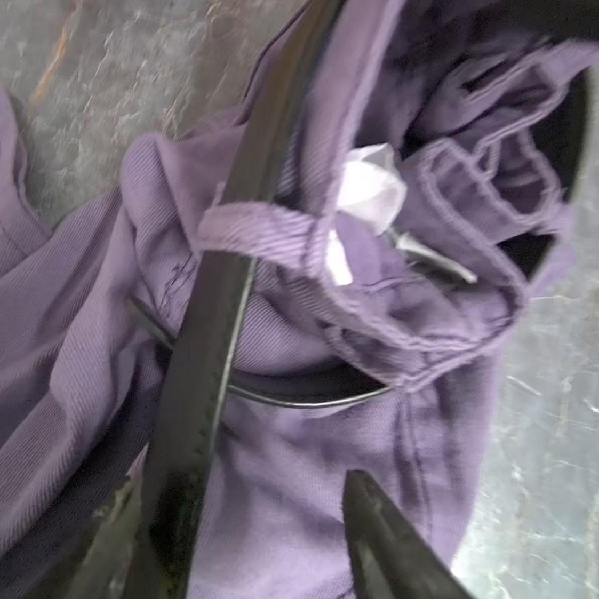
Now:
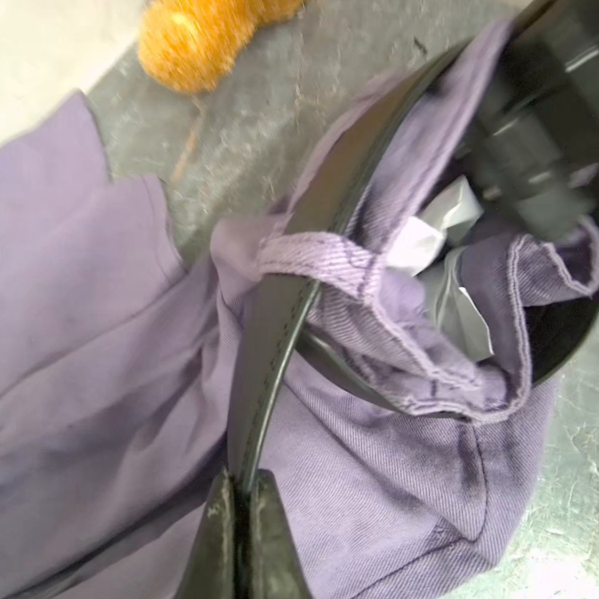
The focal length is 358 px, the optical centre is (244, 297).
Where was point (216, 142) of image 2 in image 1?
[99, 52]
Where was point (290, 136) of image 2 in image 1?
[200, 56]
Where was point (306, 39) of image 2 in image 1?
out of view
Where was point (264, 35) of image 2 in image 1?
out of view
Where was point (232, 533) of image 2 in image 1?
on the gripper
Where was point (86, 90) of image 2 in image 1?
out of view
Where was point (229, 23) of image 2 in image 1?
out of view
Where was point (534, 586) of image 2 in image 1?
out of view
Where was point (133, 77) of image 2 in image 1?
out of view
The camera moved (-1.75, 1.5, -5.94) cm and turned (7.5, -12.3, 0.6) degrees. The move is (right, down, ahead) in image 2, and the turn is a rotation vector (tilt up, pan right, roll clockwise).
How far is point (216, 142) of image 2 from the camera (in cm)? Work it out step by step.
Match in image 1: (99, 52)
Lens distortion: small, but non-square pixels can throw off triangulation
Depth by eye ≈ 33.1 cm
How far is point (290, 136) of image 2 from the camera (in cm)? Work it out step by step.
Match in image 1: (200, 56)
Lens distortion: small, but non-square pixels can throw off triangulation
Depth by eye ≈ 31.7 cm
